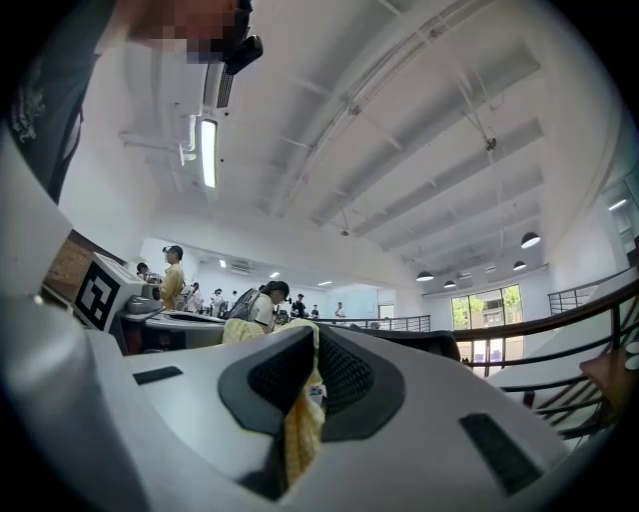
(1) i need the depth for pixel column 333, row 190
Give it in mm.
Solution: Estimated at 3323 mm.
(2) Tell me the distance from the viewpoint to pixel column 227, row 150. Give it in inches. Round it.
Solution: Roughly 85 in.
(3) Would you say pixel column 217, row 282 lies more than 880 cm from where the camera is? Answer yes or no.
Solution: No
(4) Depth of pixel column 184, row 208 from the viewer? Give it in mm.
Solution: Maybe 2934 mm.
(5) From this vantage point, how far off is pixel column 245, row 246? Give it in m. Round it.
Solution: About 3.61 m from the camera.
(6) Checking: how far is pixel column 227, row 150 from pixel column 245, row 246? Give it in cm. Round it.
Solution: My estimate is 224 cm.
